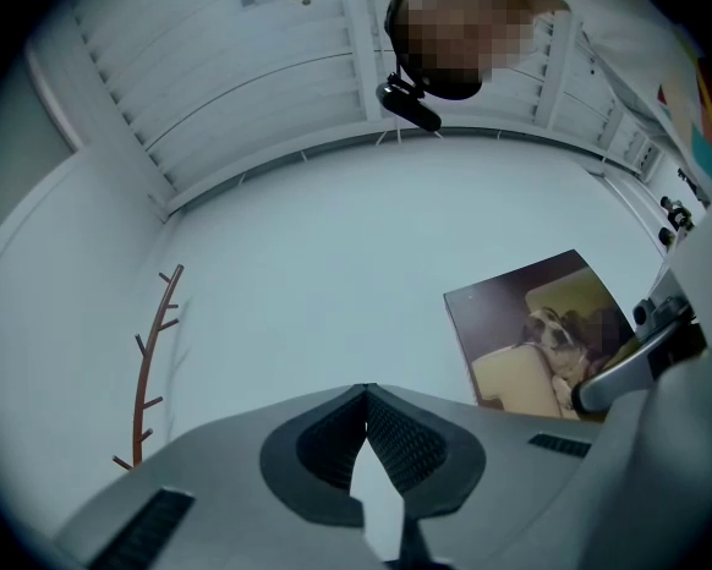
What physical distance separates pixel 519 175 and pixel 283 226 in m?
1.51

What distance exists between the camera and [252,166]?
1.25 m

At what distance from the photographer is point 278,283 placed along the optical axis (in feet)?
2.27

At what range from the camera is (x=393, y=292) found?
23.28 inches

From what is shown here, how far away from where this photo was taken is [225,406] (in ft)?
1.53

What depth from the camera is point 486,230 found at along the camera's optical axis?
2.202 ft

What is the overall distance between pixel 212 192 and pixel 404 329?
204.7 centimetres

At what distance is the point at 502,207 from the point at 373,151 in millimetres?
1004

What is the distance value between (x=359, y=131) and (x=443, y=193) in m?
0.89

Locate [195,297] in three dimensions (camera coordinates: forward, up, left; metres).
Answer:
(0.745, -0.055, 0.788)

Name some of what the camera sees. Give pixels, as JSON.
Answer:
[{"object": "sofa", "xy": [515, 381]}]

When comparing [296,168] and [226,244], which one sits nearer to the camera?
[226,244]

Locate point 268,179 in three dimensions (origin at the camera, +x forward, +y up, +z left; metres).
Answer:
(1.286, 0.840, 0.693)

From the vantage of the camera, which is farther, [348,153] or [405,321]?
[348,153]

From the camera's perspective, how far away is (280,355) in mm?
538

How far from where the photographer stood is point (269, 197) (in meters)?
1.10

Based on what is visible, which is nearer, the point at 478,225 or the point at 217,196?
the point at 478,225

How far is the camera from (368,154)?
1.21 m
